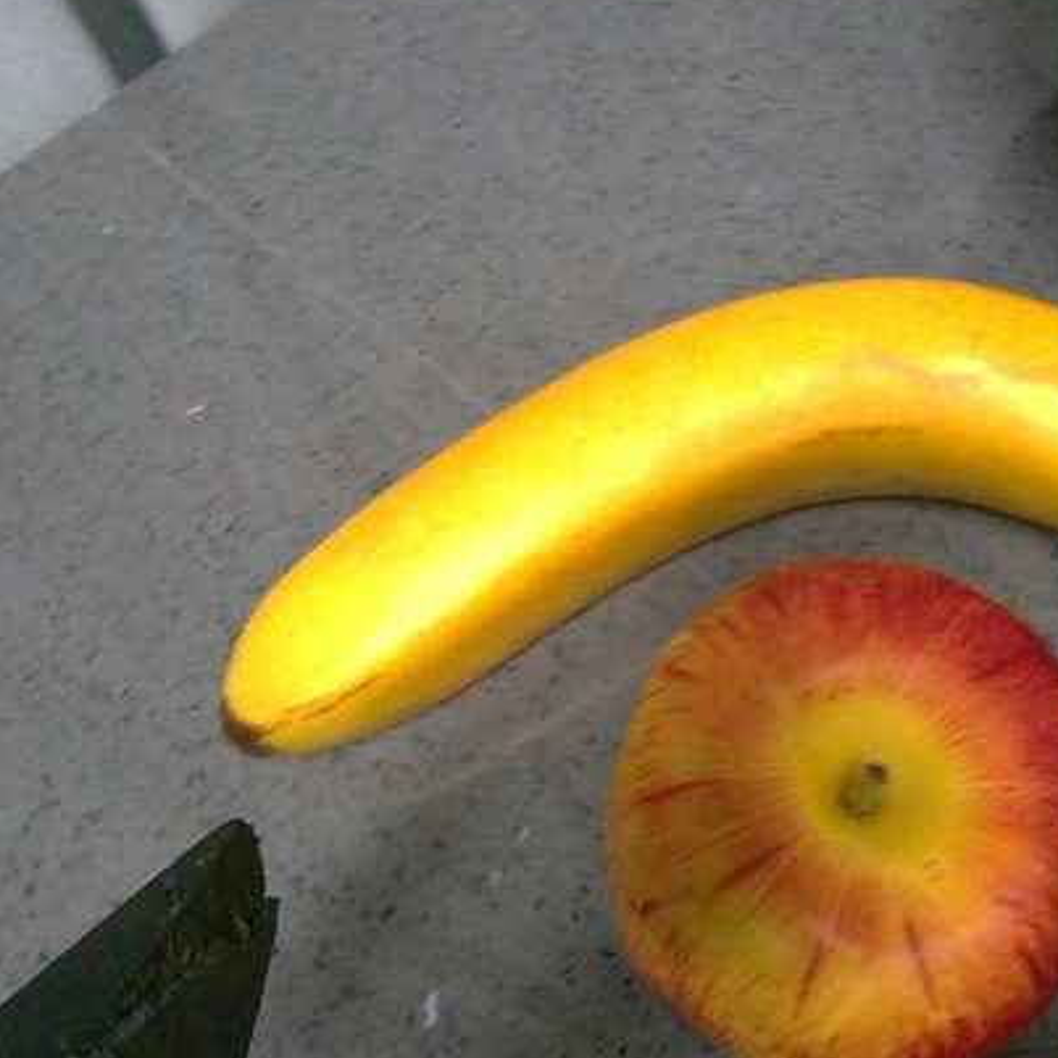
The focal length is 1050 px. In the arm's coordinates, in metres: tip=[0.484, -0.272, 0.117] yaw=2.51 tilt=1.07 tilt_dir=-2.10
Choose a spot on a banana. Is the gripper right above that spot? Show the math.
Banana: pixel (746, 477)
Going straight down, the gripper lands at: (692, 900)
Error right in the picture ≈ 0.011 m
Error up in the picture ≈ 0.085 m
Picture right, in the arm's axes = (cos(yaw), sin(yaw)) = (cos(2.51), sin(2.51)) = (-0.807, 0.590)
Picture up, in the arm's axes = (-sin(yaw), cos(yaw)) = (-0.590, -0.807)
Move = error right × picture right + error up × picture up = 0.011 × (-0.807, 0.590) + 0.085 × (-0.590, -0.807) = (-0.059, -0.062) m
Target = tip + move = (0.484, -0.272) + (-0.059, -0.062) = (0.425, -0.334) m
Distance to move = √((-0.059)² + (-0.062)²) = 0.086 m
Lined up (within 0.02 m)? 0.086 ≥ 0.02, so no
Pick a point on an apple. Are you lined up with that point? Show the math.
Apple: pixel (861, 819)
Going straight down, the gripper lands at: (692, 900)
Error right in the picture ≈ 0.021 m
Error up in the picture ≈ 0.009 m
Picture right, in the arm's axes = (cos(yaw), sin(yaw)) = (cos(2.51), sin(2.51)) = (-0.807, 0.590)
Picture up, in the arm's axes = (-sin(yaw), cos(yaw)) = (-0.590, -0.807)
Move = error right × picture right + error up × picture up = 0.021 × (-0.807, 0.590) + 0.009 × (-0.590, -0.807) = (-0.022, 0.005) m
Target = tip + move = (0.484, -0.272) + (-0.022, 0.005) = (0.462, -0.267) m
Distance to move = √((-0.022)² + 0.005²) = 0.023 m
Lined up (within 0.02 m)? 0.023 ≥ 0.02, so no
